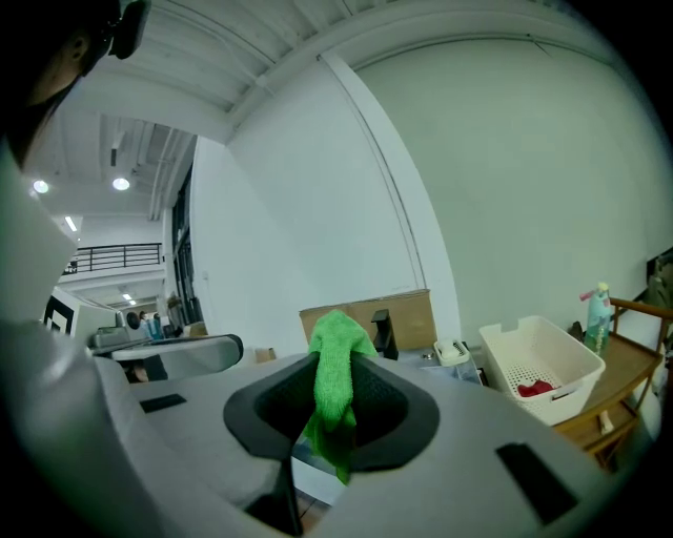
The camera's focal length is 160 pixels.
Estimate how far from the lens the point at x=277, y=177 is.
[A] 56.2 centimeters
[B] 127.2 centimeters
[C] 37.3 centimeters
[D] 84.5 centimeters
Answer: D
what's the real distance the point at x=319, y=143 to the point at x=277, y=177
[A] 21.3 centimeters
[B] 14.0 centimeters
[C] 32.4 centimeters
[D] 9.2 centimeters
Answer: C
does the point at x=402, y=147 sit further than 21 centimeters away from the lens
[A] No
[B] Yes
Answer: B
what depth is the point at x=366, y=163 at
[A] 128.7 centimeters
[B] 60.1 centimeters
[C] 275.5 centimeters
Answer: B
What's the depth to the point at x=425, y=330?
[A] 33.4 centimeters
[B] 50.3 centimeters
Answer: B
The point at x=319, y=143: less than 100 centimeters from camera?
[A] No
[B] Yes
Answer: B
